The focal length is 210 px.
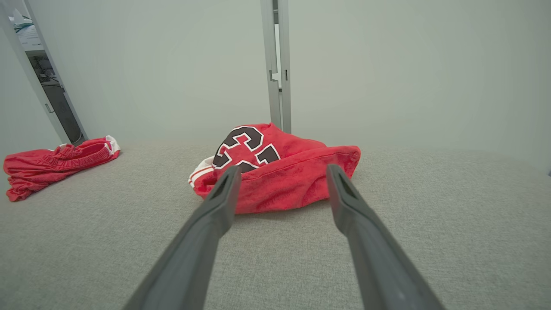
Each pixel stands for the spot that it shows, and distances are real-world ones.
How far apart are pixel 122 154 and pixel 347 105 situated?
680 millimetres

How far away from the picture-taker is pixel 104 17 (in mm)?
775

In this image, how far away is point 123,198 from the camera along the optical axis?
34.3 centimetres

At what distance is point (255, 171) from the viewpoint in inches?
10.08

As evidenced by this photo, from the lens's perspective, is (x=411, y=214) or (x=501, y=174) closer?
(x=411, y=214)

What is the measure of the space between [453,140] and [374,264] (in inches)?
33.95

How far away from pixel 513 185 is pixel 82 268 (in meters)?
0.615

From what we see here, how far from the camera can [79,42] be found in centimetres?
84.6

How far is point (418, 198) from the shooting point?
0.981ft

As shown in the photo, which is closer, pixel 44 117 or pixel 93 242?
pixel 93 242

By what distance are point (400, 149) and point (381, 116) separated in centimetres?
30.9

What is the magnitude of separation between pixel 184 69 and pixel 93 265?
0.733 meters

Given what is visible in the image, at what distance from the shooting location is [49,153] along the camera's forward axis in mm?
424

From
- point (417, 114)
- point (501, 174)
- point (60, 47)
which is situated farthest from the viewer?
point (60, 47)

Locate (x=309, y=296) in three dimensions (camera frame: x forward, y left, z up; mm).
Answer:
(198, -32, -133)

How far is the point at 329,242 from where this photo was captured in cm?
24.3

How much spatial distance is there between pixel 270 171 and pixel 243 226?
8.0 centimetres

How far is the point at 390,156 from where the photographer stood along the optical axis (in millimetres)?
416

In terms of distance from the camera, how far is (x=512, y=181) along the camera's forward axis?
1.069 ft

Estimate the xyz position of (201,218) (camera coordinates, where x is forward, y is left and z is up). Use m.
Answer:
(0.077, 0.027, -0.023)

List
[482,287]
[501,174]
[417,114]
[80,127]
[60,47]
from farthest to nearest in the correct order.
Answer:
1. [80,127]
2. [60,47]
3. [417,114]
4. [501,174]
5. [482,287]

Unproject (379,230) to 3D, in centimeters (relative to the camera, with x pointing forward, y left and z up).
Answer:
(7.0, -3.4, -2.5)

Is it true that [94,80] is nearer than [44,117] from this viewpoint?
No
